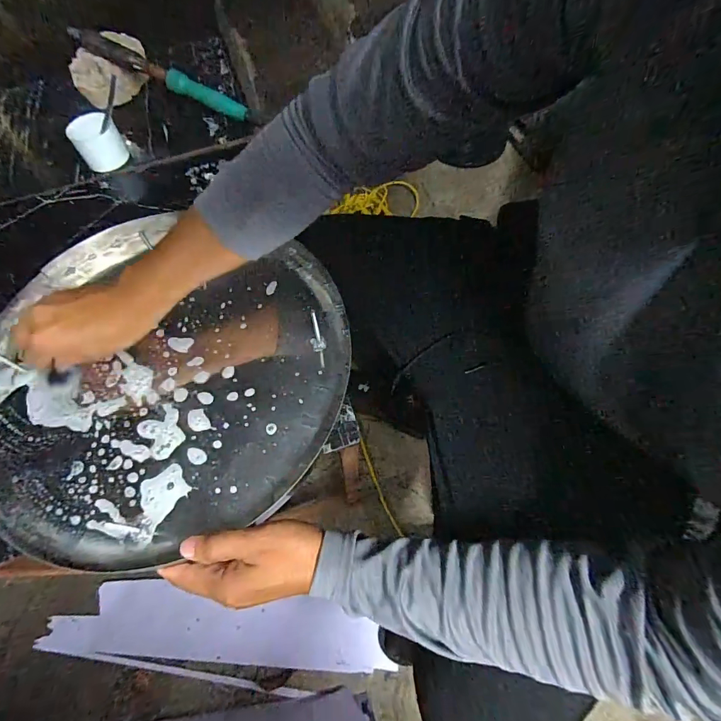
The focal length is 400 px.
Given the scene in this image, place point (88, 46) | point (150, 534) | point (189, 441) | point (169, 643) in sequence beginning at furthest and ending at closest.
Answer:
point (169, 643) > point (88, 46) > point (189, 441) > point (150, 534)

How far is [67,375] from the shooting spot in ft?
1.356

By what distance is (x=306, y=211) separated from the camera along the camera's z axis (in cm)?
36.4

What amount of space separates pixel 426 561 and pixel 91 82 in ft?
2.654

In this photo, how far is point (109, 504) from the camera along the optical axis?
359mm

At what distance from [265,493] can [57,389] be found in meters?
0.257

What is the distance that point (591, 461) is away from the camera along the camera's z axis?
58.3 cm

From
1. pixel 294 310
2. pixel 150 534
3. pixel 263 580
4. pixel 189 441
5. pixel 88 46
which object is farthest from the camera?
pixel 88 46

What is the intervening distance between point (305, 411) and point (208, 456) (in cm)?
10.3

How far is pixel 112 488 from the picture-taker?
1.201 feet

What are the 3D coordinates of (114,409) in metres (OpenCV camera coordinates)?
(-0.258, 0.051, 0.400)

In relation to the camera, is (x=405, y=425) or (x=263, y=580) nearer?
(x=263, y=580)

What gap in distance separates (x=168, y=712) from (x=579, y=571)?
85.2 cm

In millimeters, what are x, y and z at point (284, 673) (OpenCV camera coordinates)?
(-153, 611, 799)

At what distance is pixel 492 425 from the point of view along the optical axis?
64.9 centimetres

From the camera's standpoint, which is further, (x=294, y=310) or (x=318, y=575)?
(x=294, y=310)

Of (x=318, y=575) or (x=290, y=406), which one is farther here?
(x=290, y=406)

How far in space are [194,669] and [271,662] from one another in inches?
5.83

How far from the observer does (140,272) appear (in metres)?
0.362

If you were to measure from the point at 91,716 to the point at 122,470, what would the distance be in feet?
2.596

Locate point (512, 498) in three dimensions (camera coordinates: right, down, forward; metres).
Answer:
(0.222, 0.204, 0.625)

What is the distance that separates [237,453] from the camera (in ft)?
1.259

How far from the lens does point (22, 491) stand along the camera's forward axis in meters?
0.361
